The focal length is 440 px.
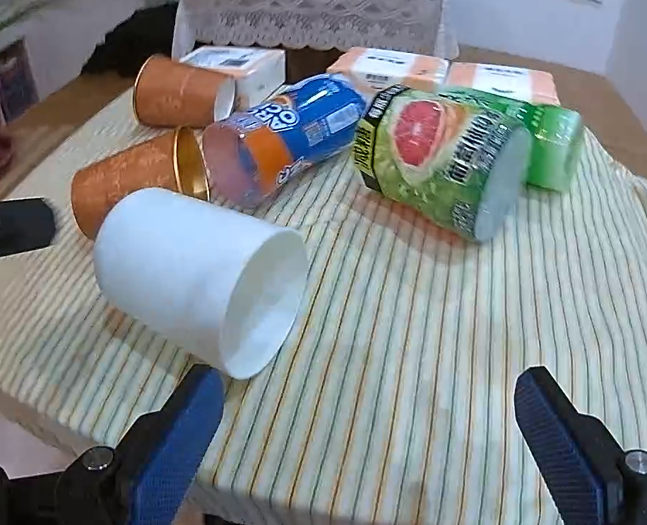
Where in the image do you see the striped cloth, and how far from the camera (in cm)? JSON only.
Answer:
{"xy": [436, 328], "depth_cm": 23.7}

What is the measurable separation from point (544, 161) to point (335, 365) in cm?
20.9

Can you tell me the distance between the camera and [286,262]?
21.4cm

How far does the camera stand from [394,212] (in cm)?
30.8

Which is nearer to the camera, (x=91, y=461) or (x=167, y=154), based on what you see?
(x=91, y=461)

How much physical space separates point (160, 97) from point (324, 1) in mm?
769

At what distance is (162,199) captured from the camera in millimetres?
202

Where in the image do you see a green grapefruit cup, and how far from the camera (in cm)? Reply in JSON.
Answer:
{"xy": [443, 158], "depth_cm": 23.9}

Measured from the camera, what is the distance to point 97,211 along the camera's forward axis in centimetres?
25.8

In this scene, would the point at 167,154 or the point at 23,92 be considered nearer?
the point at 167,154

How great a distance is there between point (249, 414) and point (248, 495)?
4.1 centimetres

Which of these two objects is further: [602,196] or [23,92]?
[23,92]

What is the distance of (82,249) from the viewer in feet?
0.948

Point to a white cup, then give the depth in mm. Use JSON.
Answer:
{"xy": [196, 274], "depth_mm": 175}

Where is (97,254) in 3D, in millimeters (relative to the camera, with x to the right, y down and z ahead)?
(-113, -3, 197)

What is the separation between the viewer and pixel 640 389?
18.9 centimetres

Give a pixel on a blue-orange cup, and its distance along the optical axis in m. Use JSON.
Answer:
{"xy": [280, 140], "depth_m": 0.286}

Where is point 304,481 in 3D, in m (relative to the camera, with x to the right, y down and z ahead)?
(-0.010, 0.099, 0.179)

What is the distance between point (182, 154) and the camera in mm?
276

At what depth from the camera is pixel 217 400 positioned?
0.111 m

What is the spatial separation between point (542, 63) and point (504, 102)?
151.3 centimetres
